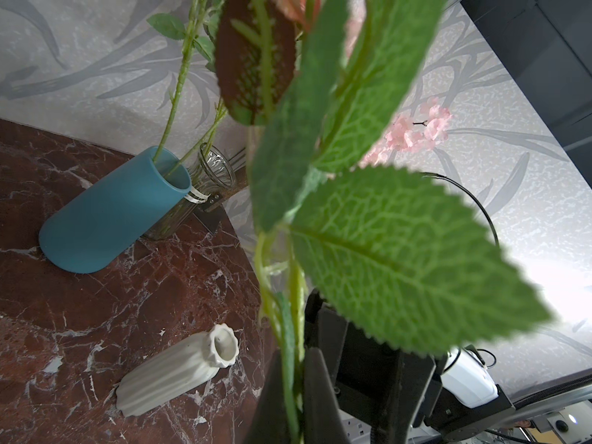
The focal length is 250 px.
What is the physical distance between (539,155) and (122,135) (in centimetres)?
107.7

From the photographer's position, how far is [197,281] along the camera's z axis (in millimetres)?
600

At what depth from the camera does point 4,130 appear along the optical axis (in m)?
0.394

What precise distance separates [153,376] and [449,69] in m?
0.983

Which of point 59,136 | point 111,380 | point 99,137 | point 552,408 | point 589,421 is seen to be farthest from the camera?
point 552,408

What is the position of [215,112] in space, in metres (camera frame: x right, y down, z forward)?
(-0.223, -0.282, 0.686)

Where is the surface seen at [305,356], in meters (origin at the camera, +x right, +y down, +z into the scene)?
(0.003, 0.043, 0.085)

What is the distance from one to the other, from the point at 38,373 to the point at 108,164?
38.4 cm

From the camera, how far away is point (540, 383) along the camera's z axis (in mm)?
676

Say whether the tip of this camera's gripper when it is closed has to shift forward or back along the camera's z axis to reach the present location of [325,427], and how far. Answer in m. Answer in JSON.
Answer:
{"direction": "back", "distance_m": 0.036}

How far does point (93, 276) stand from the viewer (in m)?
0.405

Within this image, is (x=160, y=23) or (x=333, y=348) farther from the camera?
(x=160, y=23)

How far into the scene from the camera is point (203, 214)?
0.755m

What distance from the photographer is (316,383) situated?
7.3cm

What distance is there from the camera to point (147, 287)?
1.567 ft

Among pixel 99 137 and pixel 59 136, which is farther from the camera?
pixel 99 137

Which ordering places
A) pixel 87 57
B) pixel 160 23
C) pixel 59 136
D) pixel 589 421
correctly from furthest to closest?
pixel 589 421 > pixel 59 136 > pixel 87 57 > pixel 160 23

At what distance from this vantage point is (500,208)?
70.2cm

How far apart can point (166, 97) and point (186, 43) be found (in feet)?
1.274

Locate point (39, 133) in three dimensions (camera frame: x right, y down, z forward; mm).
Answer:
(-453, -147, 440)

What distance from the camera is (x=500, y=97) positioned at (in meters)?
0.697

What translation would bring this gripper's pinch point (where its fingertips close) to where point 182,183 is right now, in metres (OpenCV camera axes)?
(-0.171, -0.104, 0.279)

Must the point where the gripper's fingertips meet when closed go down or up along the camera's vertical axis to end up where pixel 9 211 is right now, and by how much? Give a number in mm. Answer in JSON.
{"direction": "up", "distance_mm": 64}

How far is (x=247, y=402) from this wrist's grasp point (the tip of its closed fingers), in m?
0.567

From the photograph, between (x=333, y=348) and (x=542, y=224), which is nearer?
(x=333, y=348)

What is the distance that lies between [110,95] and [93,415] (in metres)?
0.505

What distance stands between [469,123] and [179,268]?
0.871 meters
